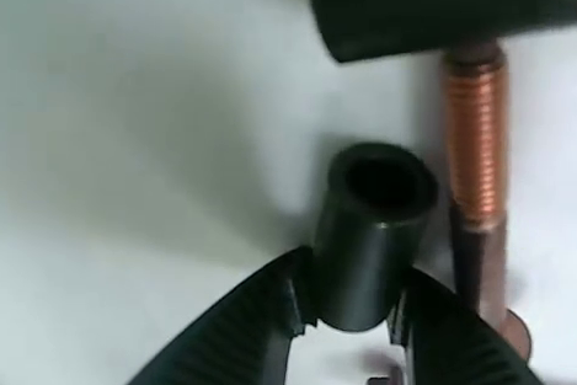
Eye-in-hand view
How wide do my fingers need to spread to hold the short black sleeve @ (369, 235)?
Answer:
1.9cm.
the depth at the copper bolt @ (475, 140)?
Answer:
8.8cm.
the depth at the short black sleeve @ (369, 235)?
Answer:
9.7cm.
